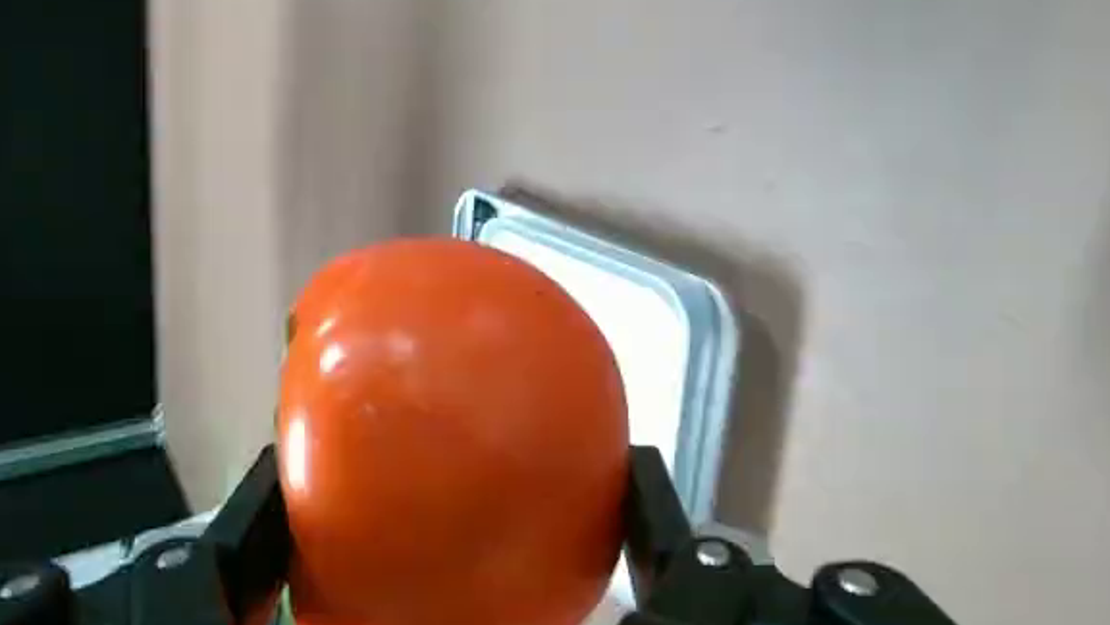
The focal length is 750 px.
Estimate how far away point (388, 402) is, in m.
0.113
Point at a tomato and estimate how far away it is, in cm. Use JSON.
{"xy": [451, 444], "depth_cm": 11.1}
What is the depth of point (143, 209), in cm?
130.2
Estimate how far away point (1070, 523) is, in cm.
21.6
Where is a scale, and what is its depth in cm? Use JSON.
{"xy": [631, 307], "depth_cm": 30.4}
